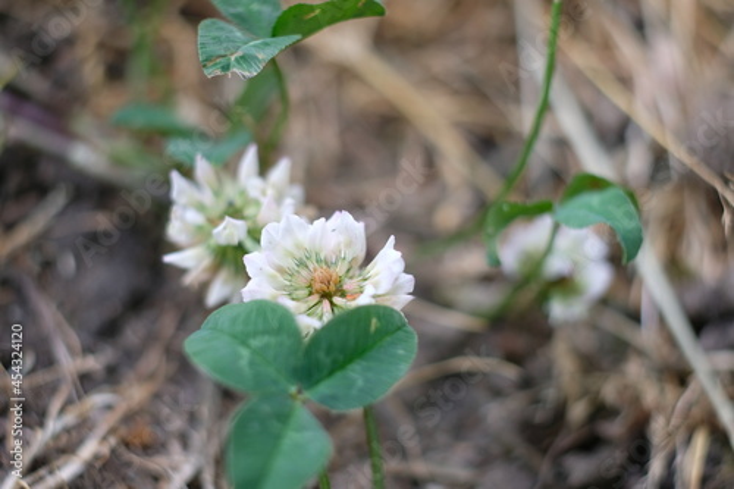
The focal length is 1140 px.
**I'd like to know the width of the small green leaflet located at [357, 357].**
Width-wise, the small green leaflet located at [357, 357] comes in at 1.4 cm.

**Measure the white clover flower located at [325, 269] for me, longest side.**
A ruler laid along the white clover flower located at [325, 269] would read about 2.1 cm.

